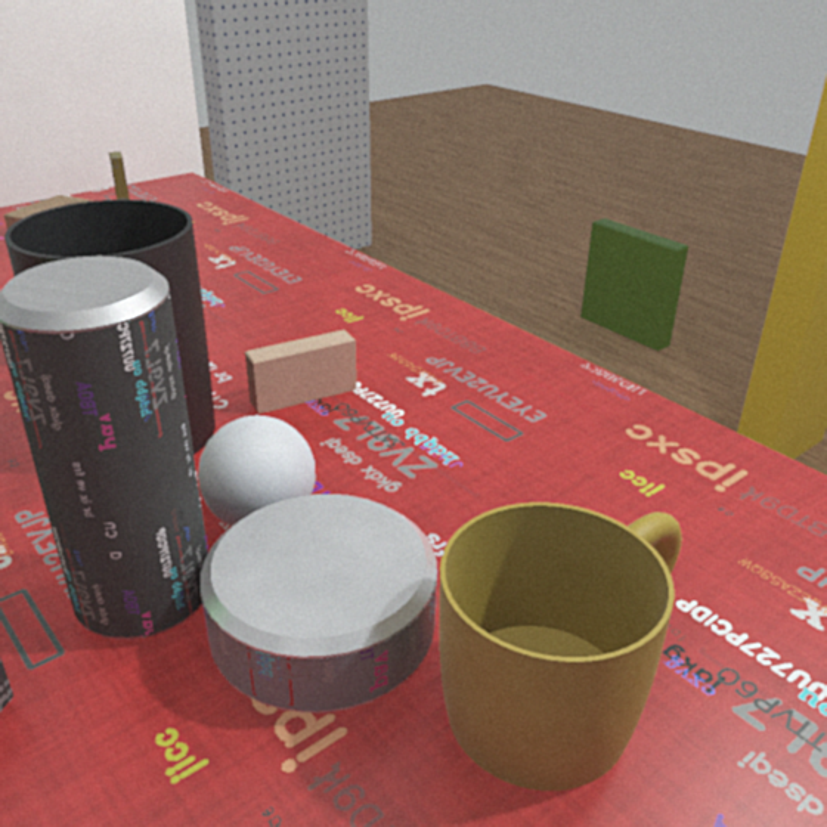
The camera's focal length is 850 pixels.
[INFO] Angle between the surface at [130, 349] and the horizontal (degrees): 90 deg
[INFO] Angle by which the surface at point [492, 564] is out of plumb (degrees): 2 deg
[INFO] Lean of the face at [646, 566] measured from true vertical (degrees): 0 deg
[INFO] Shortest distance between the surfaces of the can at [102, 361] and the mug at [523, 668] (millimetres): 97 mm
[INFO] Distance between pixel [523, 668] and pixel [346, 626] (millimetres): 67 mm
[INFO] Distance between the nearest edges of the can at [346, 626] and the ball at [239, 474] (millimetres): 7 mm
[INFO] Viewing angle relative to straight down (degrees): 59 deg
